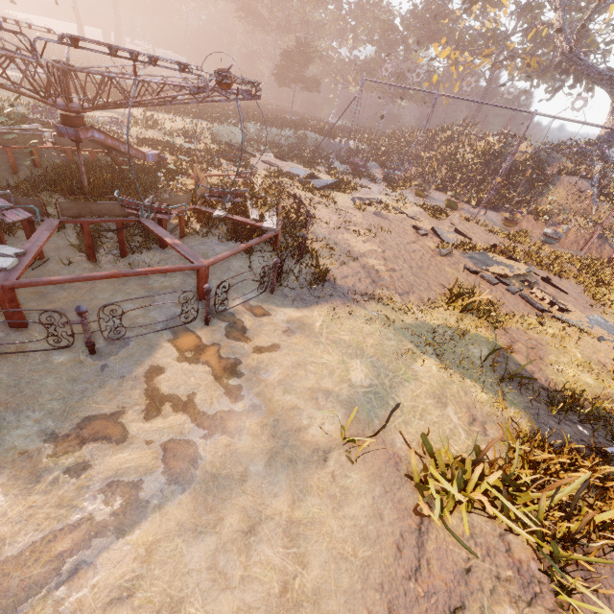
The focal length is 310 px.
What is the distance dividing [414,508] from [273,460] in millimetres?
1885

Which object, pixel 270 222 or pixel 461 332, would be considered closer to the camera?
pixel 461 332

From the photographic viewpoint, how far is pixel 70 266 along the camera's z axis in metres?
7.58

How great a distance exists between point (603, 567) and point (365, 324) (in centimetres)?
498

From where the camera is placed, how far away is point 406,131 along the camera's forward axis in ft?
130

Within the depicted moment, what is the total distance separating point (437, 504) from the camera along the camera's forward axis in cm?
340

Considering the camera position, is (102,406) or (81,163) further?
(81,163)

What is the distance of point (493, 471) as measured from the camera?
4.41m

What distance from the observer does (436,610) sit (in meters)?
3.27

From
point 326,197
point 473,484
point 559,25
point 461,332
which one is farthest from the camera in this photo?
point 559,25

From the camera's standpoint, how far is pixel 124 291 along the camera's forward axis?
22.2ft

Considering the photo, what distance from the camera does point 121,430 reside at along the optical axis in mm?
4266

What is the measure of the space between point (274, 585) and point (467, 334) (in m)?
6.84

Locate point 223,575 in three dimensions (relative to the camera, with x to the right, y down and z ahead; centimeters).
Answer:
(-88, 281, 322)

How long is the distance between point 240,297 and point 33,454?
14.8ft

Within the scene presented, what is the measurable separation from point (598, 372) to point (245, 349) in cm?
855

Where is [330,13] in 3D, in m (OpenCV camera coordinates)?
(3.96, -49.43, 51.78)

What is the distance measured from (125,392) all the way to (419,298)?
7606 mm

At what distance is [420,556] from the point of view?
364 centimetres

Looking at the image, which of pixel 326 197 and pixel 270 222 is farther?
pixel 326 197

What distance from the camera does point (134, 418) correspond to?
14.6 ft

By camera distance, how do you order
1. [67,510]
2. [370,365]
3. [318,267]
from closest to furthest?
[67,510] < [370,365] < [318,267]

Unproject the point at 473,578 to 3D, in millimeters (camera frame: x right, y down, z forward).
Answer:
(1941, 3161, 3580)
